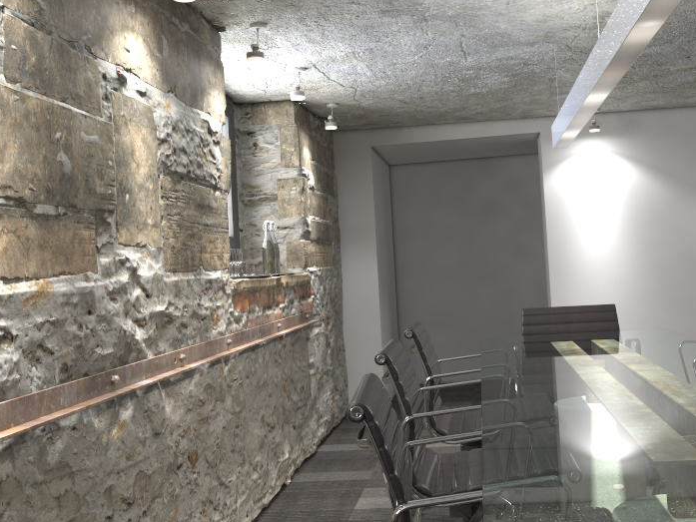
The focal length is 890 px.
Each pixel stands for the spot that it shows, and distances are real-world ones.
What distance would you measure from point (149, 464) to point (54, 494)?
2.01ft

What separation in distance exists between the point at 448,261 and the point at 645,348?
15.1ft

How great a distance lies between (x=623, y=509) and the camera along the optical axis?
1.32 metres

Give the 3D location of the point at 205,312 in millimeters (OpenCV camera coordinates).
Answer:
(-536, 194, 3397)

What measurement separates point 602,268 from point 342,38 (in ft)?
10.8

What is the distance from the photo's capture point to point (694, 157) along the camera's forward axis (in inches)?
252

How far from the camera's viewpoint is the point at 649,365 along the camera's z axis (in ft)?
9.61

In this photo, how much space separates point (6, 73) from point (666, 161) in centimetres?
538

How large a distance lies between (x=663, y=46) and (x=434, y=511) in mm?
2596

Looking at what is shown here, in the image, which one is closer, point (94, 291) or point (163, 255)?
point (94, 291)

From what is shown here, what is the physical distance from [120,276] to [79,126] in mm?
463

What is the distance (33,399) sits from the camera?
2.08 m

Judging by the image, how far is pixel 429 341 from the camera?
392 centimetres

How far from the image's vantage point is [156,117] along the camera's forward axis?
303 centimetres

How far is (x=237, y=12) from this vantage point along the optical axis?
358 centimetres

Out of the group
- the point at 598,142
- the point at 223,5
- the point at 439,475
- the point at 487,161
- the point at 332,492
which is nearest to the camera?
the point at 439,475

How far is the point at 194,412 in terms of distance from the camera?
3.28 meters

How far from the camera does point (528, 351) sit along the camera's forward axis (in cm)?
360

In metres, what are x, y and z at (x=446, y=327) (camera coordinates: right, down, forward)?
(0.90, 0.61, 8.04)

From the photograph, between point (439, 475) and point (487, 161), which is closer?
point (439, 475)

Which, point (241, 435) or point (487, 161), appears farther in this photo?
point (487, 161)

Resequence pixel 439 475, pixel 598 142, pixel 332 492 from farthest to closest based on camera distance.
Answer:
1. pixel 598 142
2. pixel 332 492
3. pixel 439 475

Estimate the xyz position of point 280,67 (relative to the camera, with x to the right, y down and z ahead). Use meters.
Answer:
(-0.35, -1.00, 4.58)
